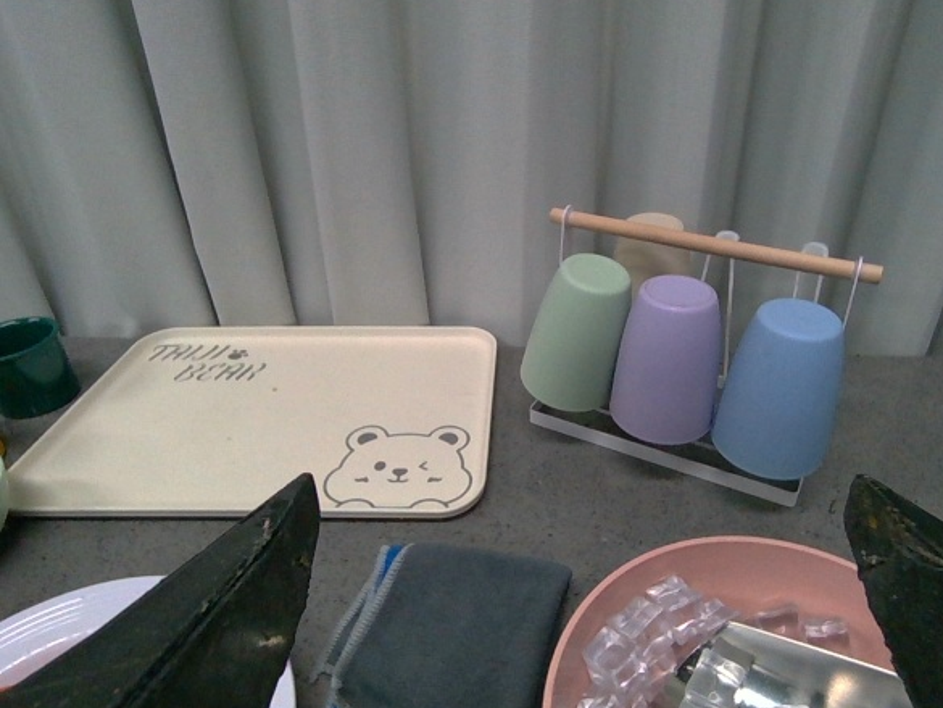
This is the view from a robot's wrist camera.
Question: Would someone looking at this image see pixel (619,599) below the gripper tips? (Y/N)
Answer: Y.

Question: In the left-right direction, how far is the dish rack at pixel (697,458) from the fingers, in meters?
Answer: Should be 0.133 m to the right.

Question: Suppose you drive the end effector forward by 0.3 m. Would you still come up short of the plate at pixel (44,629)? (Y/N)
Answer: N

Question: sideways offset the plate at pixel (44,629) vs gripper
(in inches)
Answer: 11.5 in to the left, roughly.

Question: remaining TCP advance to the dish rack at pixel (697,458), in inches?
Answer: Roughly 12.6 in ahead of the tips.

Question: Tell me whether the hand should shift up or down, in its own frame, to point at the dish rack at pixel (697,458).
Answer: It's down.

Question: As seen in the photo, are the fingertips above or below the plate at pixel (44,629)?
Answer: In the photo, the fingertips are above the plate at pixel (44,629).

